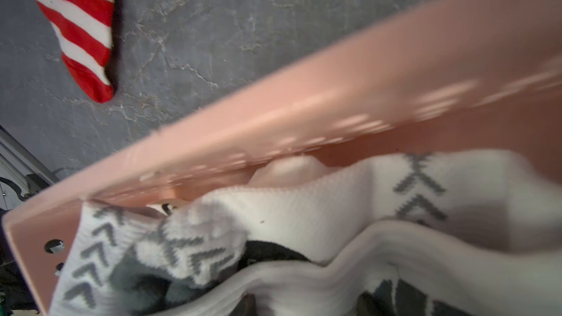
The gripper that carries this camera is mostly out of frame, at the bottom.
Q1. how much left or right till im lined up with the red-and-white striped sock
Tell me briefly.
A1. Approximately 6.7 in to the left.

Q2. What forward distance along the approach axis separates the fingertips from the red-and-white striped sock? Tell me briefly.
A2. Looks like 5.2 in.

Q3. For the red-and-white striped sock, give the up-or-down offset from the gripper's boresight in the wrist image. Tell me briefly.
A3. Offset is 4.7 in up.

